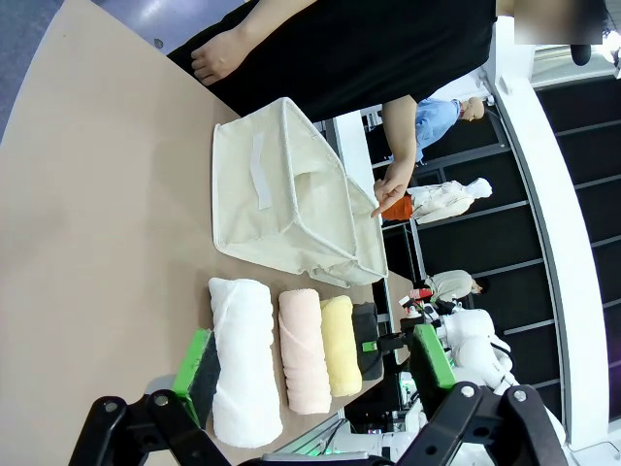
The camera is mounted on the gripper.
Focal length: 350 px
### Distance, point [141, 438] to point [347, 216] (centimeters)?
64.9 cm

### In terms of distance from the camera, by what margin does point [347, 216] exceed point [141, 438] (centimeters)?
62.7 cm

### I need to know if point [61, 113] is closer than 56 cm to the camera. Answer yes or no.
yes

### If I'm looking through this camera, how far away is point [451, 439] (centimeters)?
7.5 cm

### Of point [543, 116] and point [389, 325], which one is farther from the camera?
point [543, 116]

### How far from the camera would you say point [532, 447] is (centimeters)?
6.7 cm

